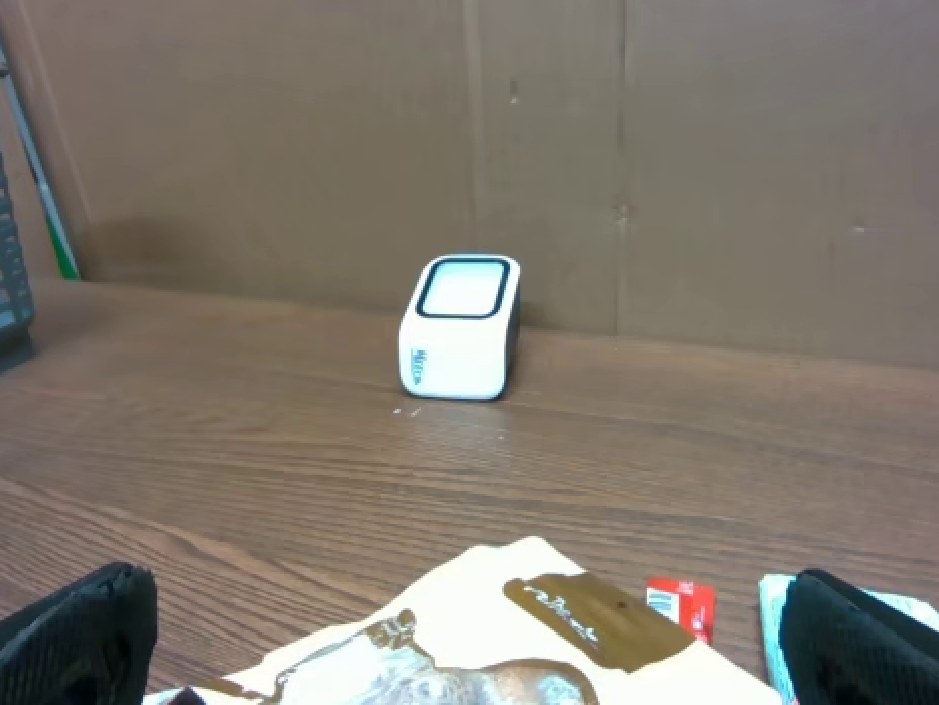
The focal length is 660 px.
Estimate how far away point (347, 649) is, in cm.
29.1
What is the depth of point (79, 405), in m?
0.583
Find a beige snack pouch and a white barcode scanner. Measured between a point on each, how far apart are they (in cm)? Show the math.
Beige snack pouch: pixel (510, 643), depth ≈ 28.3 cm
White barcode scanner: pixel (458, 339), depth ≈ 52.6 cm
Difference in the image plane ≈ 14.2 cm
Depth difference = 52.6 − 28.3 = 24.3 cm
Straight-line distance = √(difference in the image plane² + depth difference²) = √(14.2² + 24.3²) = 28.1 cm
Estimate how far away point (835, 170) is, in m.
0.509
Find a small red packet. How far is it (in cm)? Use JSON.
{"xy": [682, 601], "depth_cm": 32.7}
